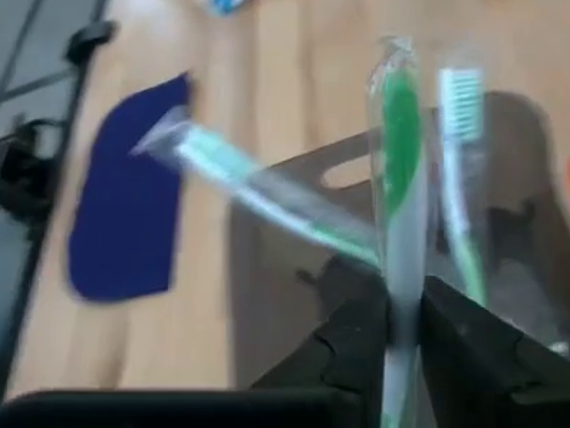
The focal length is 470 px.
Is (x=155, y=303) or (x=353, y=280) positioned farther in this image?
(x=155, y=303)

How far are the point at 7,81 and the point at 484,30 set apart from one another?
2486 mm

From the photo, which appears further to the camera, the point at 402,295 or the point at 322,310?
the point at 322,310

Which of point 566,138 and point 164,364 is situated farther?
point 164,364

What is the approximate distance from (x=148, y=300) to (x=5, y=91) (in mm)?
2373

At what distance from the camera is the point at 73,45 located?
0.51 m

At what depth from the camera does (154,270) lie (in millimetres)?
327

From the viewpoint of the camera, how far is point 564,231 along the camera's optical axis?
0.22 m

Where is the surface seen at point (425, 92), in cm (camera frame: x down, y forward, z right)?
(-8.0, 29.7, 9.3)

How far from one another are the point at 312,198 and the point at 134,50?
340 millimetres

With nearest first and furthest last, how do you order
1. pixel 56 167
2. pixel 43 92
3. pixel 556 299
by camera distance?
pixel 556 299, pixel 56 167, pixel 43 92

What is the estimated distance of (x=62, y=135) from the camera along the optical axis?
17.60 inches

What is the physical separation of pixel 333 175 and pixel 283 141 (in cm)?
13.2

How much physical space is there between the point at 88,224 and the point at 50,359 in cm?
9.9

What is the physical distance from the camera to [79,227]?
1.240 feet

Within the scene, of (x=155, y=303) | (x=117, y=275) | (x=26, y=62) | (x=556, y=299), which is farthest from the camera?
(x=26, y=62)

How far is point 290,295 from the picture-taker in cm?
27.0

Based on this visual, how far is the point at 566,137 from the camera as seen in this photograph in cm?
23.9

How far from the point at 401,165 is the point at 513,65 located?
23.0 cm

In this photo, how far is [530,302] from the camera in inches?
8.26

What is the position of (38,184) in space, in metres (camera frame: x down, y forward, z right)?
(-0.023, 0.396, -0.192)

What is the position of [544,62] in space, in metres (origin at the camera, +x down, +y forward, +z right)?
(-0.094, 0.266, 0.160)

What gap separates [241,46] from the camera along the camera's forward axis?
1.314 ft
